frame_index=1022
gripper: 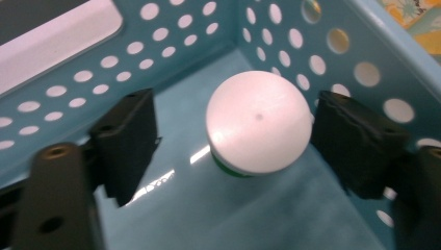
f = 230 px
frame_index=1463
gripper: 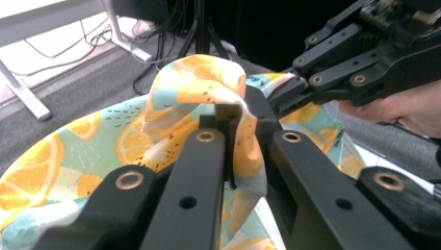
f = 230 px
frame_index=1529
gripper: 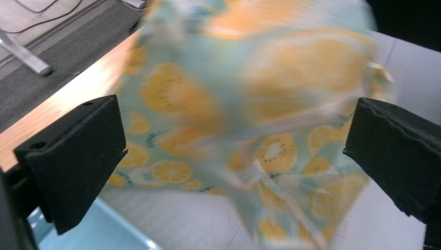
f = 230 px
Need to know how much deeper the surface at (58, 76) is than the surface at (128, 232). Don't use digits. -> thirty-eight inches
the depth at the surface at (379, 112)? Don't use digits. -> three inches
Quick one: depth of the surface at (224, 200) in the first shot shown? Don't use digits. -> five inches
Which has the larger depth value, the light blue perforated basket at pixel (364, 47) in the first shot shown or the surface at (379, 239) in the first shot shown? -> the surface at (379, 239) in the first shot shown
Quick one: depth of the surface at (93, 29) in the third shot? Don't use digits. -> fifty-seven inches
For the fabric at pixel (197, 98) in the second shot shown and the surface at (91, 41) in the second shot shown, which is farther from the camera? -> the surface at (91, 41) in the second shot shown
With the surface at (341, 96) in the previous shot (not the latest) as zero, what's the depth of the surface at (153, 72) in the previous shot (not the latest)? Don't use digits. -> fifty-seven inches
